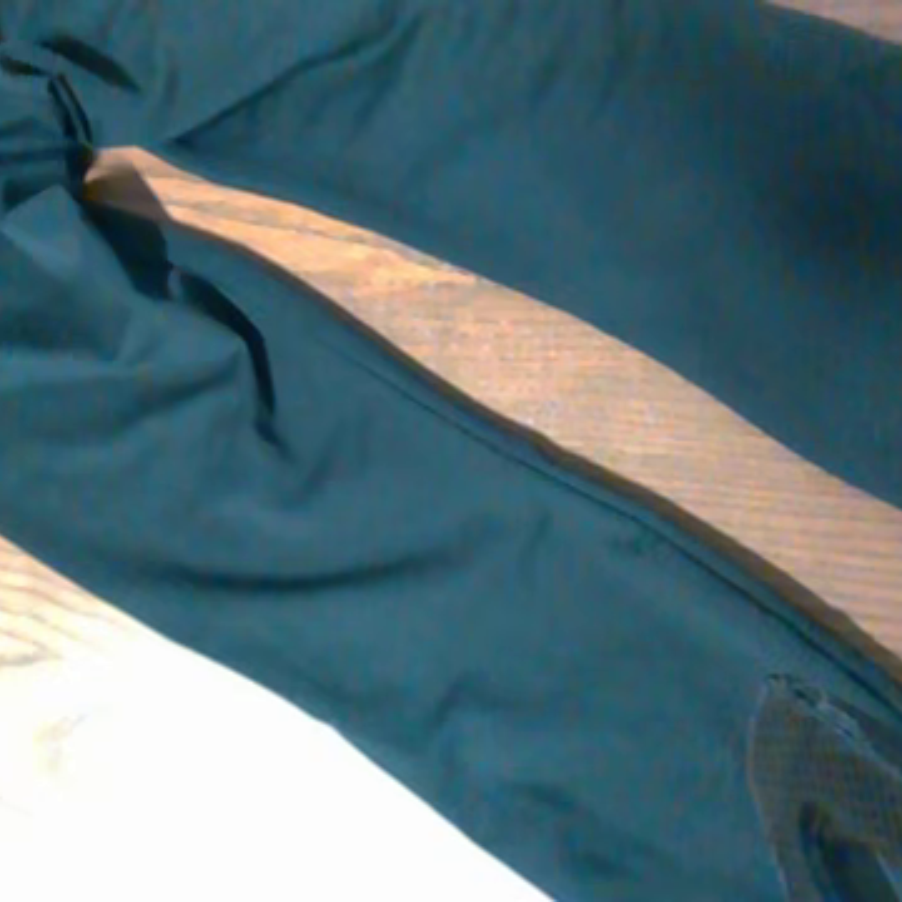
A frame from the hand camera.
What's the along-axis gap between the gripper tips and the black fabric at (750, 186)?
Roughly 23 centimetres
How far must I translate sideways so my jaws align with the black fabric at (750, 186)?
Right: 14 centimetres
